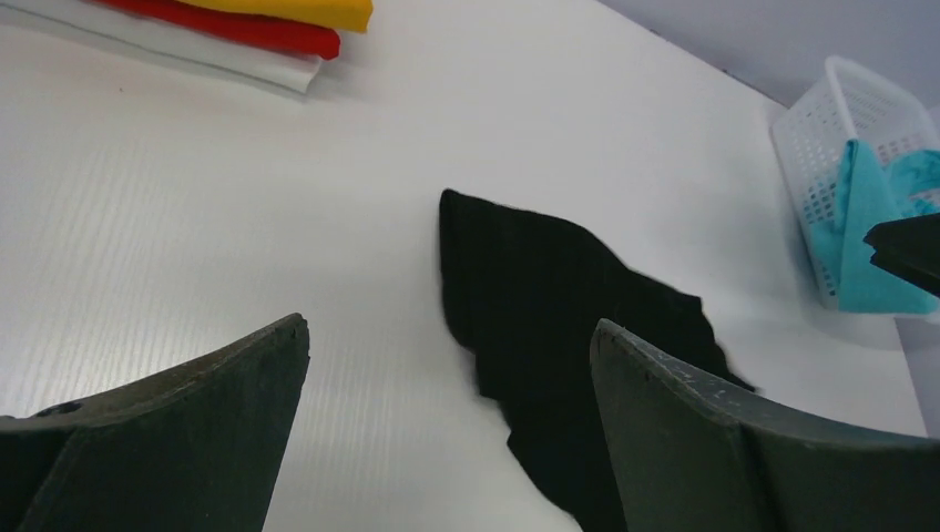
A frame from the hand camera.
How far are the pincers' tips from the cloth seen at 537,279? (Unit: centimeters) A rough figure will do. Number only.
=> 26
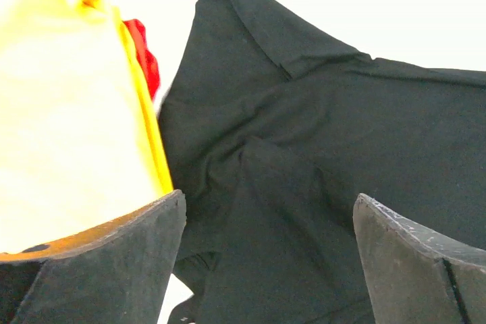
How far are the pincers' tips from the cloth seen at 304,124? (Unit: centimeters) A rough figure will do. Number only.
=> 17
